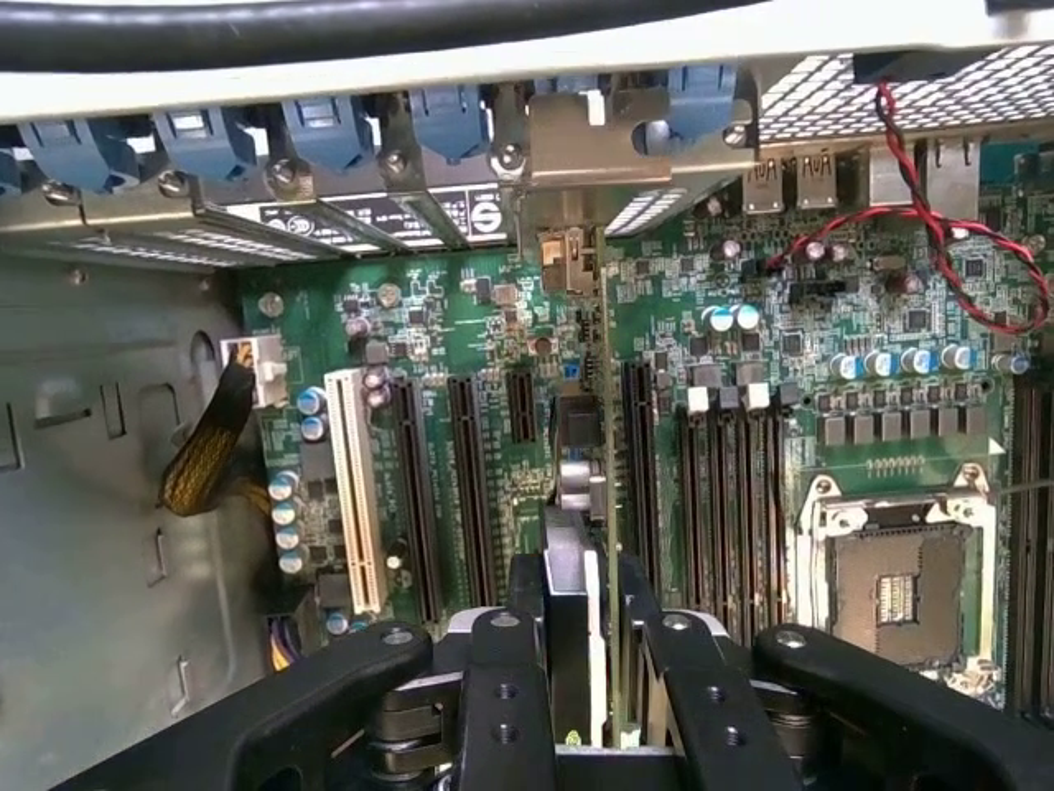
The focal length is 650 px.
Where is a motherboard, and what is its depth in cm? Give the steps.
Position in the image: (796, 437)
Opposite edges: (289, 395), (1018, 466)
Size in the image = sqrt((1018 - 289)^2 + (466 - 395)^2) = 732 px
Physical size ≈ 27.0 cm
Depth = focal length * physical size / size in the image = 650 * 27.0 / 732 = 24.0 cm
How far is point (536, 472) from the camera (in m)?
0.24
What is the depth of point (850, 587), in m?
0.24
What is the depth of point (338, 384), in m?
0.22
